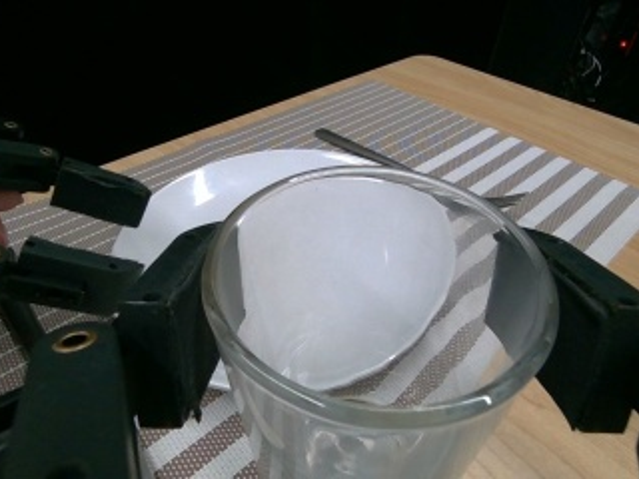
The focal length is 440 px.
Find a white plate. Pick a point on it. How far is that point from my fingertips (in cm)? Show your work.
Where the fingertips would meet: at (362, 265), depth ≈ 11.2 cm
White plate: at (196, 202), depth ≈ 30.0 cm
Ahead = object depth − fingertip depth = 30.0 − 11.2 = 18.8 cm
Right of the fingertips ≈ -10.0 cm
Down from the fingertips ≈ -3.2 cm
Straight-line distance = √(ahead² + right² + down²) = √(18.8² + (-10.0)² + (-3.2)²) = 21.5 cm
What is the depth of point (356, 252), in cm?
12.2
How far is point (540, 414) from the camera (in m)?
0.196
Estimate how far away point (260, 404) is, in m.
0.068
